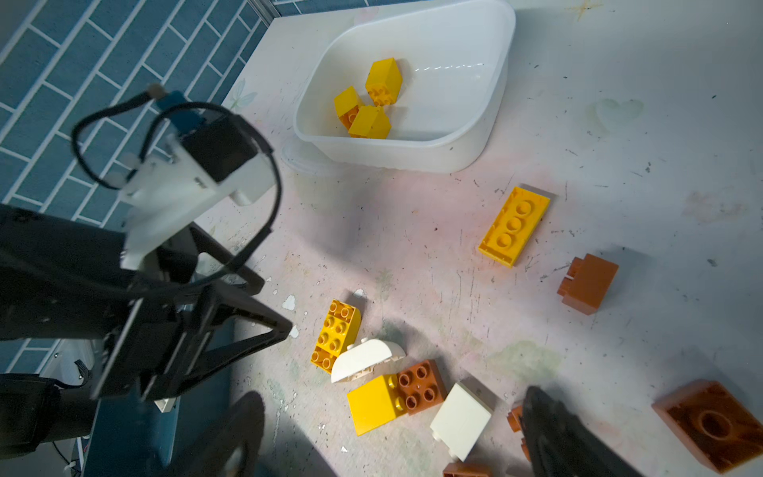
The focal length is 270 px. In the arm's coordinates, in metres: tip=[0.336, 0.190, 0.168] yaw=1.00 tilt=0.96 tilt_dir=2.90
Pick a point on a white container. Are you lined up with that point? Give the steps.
White container: pixel (449, 43)
Going straight down, the gripper lands at: (461, 388)
Offset right in the picture: about 0.033 m, ignoring height (the point only appears left of the landing spot because of the viewpoint)
Offset up in the picture: about 0.340 m
Picture right, in the arm's axes = (cos(yaw), sin(yaw)) = (cos(1.00), sin(1.00)) = (0.540, 0.841)
Picture up, in the arm's axes = (-sin(yaw), cos(yaw)) = (-0.841, 0.540)
Move = offset right * picture right + offset up * picture up = 0.033 * (0.540, 0.841) + 0.340 * (-0.841, 0.540) = (-0.268, 0.211) m
Goal = tip + move = (0.336, 0.190) + (-0.268, 0.211) = (0.068, 0.401) m
Distance to move = sqrt((-0.268)^2 + 0.211^2) = 0.341 m
Lined up (within 0.02 m)? 0.341 >= 0.02, so no
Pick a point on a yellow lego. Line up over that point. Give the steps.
Yellow lego: pixel (510, 232)
Going straight down, the gripper lands at: (461, 388)
Offset right in the picture: about 0.056 m
Offset up in the picture: about 0.114 m
Picture right, in the arm's axes = (cos(yaw), sin(yaw)) = (cos(1.00), sin(1.00)) = (0.540, 0.841)
Picture up, in the arm's axes = (-sin(yaw), cos(yaw)) = (-0.841, 0.540)
Move = offset right * picture right + offset up * picture up = 0.056 * (0.540, 0.841) + 0.114 * (-0.841, 0.540) = (-0.066, 0.109) m
Goal = tip + move = (0.336, 0.190) + (-0.066, 0.109) = (0.270, 0.299) m
Distance to move = sqrt((-0.066)^2 + 0.109^2) = 0.127 m
Lined up to begin with (within 0.02 m)? 0.127 >= 0.02, so no
